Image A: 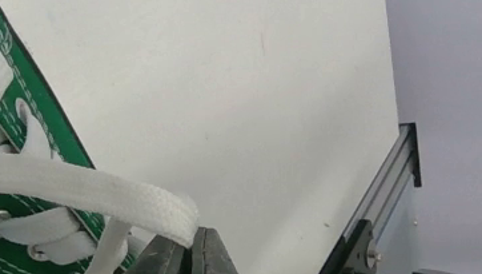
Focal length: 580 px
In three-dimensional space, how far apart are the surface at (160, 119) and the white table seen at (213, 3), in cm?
8.8

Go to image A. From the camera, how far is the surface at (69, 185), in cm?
13.6

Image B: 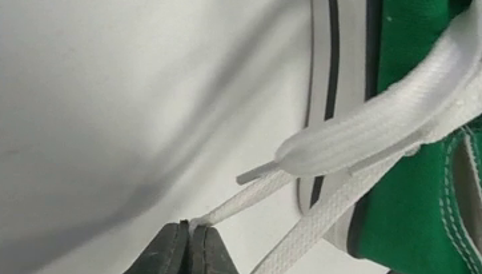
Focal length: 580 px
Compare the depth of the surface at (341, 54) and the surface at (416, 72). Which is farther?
surface at (341, 54)

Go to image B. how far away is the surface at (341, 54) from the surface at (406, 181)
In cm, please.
4.7

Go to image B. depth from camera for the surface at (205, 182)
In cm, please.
17.0

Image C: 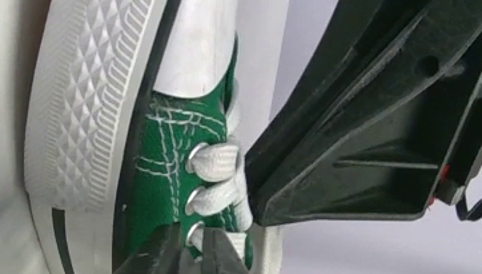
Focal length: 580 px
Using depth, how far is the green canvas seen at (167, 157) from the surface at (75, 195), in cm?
2.6

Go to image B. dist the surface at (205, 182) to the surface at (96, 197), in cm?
4.0

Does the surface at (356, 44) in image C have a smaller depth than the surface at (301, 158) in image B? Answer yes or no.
No

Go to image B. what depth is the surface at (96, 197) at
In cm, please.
13.9

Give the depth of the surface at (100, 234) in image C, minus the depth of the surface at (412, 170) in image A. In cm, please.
-61.4

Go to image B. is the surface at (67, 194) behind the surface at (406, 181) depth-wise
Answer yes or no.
No

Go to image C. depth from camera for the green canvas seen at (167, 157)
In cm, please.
14.8

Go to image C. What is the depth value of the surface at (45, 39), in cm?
13.2

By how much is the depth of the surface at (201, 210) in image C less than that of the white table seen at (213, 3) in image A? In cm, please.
18.8

